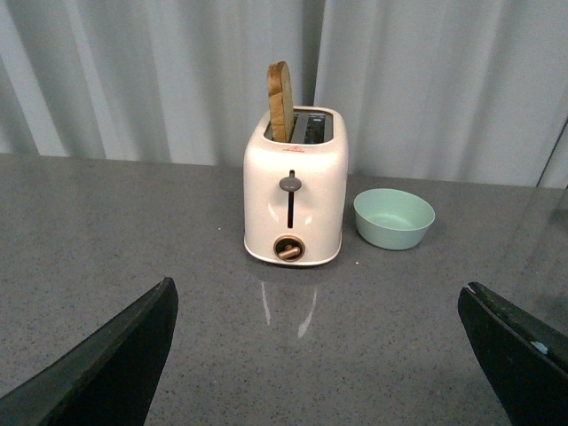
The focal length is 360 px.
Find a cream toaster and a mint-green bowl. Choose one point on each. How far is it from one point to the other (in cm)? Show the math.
Cream toaster: at (295, 181), depth: about 38.3 cm
Mint-green bowl: at (393, 217), depth: about 58.9 cm
Offset in the image plane: about 17.5 cm
Depth offset = 58.9 - 38.3 = 20.6 cm
Straight-line distance = sqrt(offset in the image plane^2 + depth offset^2) = sqrt(17.5^2 + 20.6^2) = 27.0 cm
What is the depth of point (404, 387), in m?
0.33
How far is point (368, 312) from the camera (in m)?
0.41
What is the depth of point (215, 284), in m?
0.45
